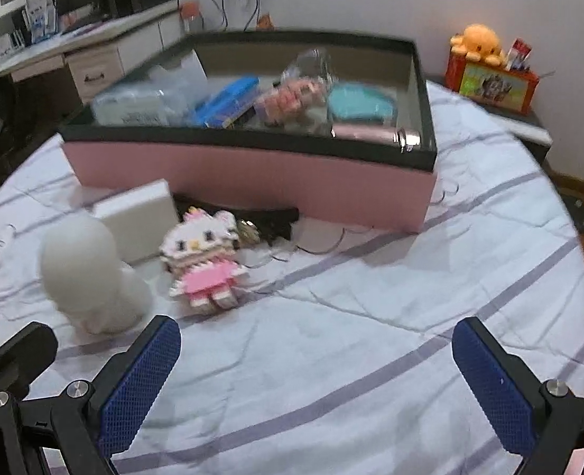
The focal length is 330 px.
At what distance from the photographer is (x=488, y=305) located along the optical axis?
0.491 ft

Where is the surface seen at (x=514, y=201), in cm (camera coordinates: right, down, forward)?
(16.3, -2.5, 19.8)

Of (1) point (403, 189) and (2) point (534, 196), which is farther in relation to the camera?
(2) point (534, 196)

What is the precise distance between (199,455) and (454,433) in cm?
11.0

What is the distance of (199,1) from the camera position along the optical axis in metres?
1.127

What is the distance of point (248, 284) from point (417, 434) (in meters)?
0.112

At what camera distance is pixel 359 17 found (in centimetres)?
104.2

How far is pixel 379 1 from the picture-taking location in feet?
3.183

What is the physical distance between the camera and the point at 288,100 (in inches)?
9.29

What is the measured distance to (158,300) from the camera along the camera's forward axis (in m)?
0.169

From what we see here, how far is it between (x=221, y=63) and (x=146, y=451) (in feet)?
1.319

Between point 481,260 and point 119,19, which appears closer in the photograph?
point 481,260

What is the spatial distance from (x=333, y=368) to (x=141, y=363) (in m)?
0.086

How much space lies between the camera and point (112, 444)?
0.061 metres

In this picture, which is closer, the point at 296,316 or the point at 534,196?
the point at 296,316

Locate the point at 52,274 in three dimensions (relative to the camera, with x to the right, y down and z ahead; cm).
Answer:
(-10.9, 1.7, 11.8)

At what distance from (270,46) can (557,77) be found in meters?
1.331

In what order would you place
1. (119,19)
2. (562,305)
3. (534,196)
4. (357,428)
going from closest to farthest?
1. (357,428)
2. (562,305)
3. (534,196)
4. (119,19)

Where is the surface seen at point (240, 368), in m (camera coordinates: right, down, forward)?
(-0.024, 0.061, 0.142)

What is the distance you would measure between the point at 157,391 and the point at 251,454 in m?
0.054

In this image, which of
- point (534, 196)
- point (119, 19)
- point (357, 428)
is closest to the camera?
point (357, 428)

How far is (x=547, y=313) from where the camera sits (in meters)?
0.140

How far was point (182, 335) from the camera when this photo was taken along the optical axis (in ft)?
0.507
